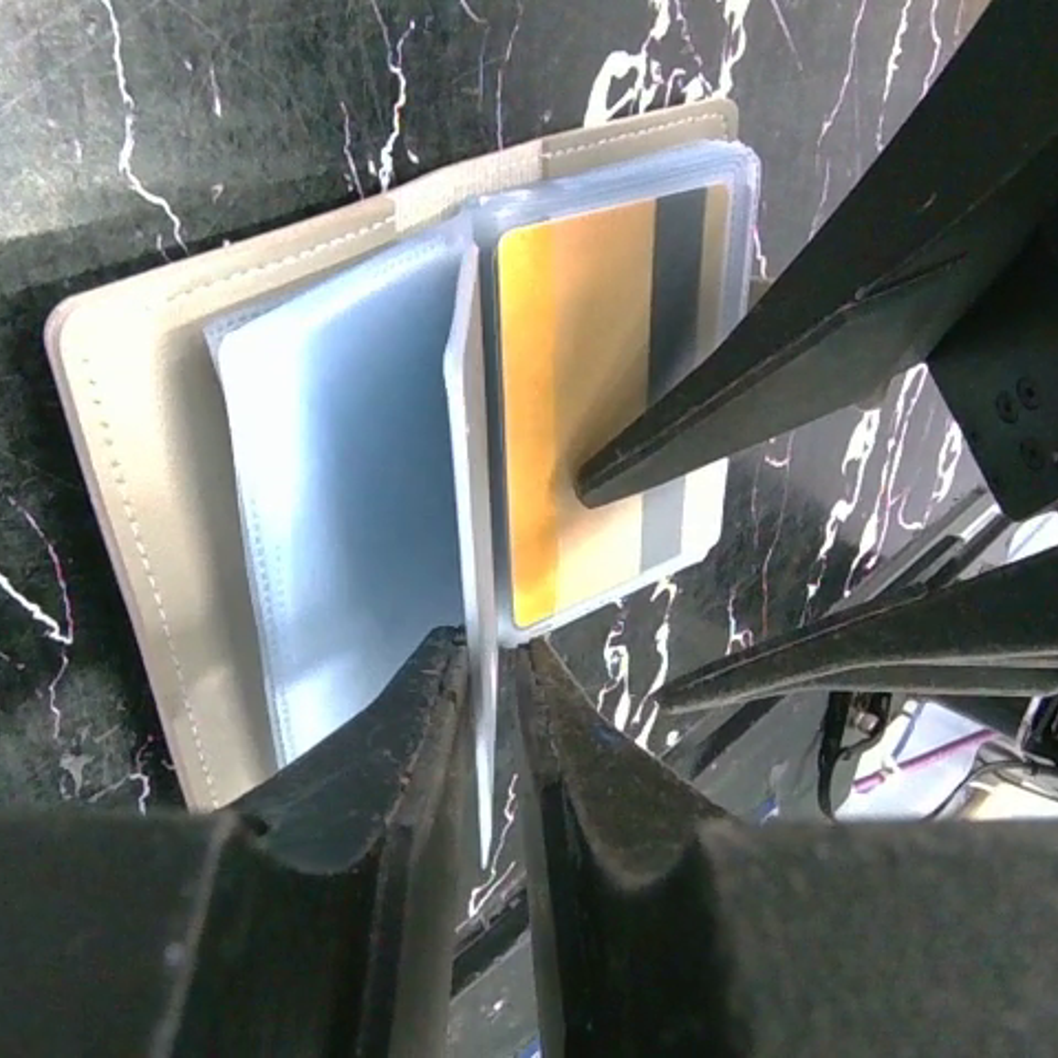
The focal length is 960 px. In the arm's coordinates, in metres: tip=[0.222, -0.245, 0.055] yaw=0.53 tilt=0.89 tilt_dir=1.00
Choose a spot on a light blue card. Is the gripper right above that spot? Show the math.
Light blue card: pixel (347, 486)
Spot straight below the gripper: (373, 587)
Gap right in the image ≈ -0.004 m
Gap up in the image ≈ 0.021 m
Image right, in the arm's axes = (cos(yaw), sin(yaw)) = (cos(0.53), sin(0.53)) = (0.863, 0.506)
Image up, in the arm's axes = (-sin(yaw), cos(yaw)) = (-0.506, 0.863)
Move = gap right × image right + gap up × image up = -0.004 × (0.863, 0.506) + 0.021 × (-0.506, 0.863) = (-0.014, 0.016) m
Target = tip + move = (0.222, -0.245) + (-0.014, 0.016) = (0.208, -0.229) m
Distance to move = √((-0.014)² + 0.016²) = 0.021 m
Lined up (within 0.02 m)? 0.021 ≥ 0.02, so no
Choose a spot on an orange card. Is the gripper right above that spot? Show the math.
Orange card: pixel (578, 353)
Spot straight below the gripper: (373, 587)
Gap right in the image ≈ 0.049 m
Gap up in the image ≈ 0.030 m
Image right, in the arm's axes = (cos(yaw), sin(yaw)) = (cos(0.53), sin(0.53)) = (0.863, 0.506)
Image up, in the arm's axes = (-sin(yaw), cos(yaw)) = (-0.506, 0.863)
Move = gap right × image right + gap up × image up = 0.049 × (0.863, 0.506) + 0.030 × (-0.506, 0.863) = (0.027, 0.051) m
Target = tip + move = (0.222, -0.245) + (0.027, 0.051) = (0.249, -0.194) m
Distance to move = √(0.027² + 0.051²) = 0.058 m
Lined up (within 0.02 m)? 0.058 ≥ 0.02, so no
